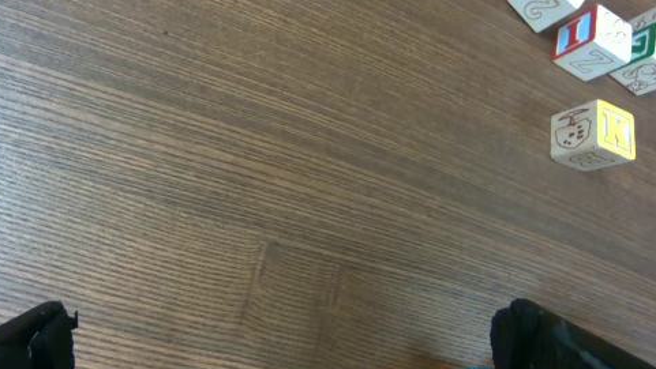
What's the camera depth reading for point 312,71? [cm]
The depth is 22.4 cm.

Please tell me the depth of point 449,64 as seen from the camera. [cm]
Looks like 26.3 cm.

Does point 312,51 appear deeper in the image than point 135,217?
yes

